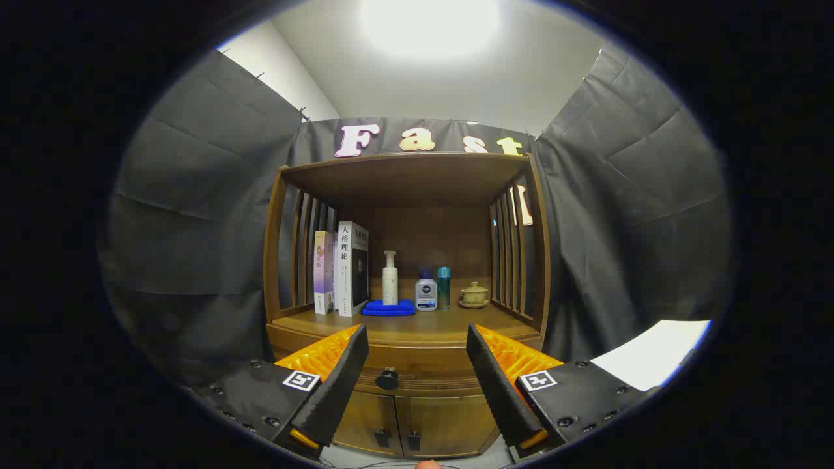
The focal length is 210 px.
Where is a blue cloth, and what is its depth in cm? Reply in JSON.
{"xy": [374, 308], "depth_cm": 50.4}
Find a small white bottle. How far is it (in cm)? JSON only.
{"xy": [389, 271], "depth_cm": 57.7}
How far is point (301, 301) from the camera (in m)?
0.477
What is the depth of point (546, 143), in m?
1.304
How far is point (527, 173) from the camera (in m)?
0.391
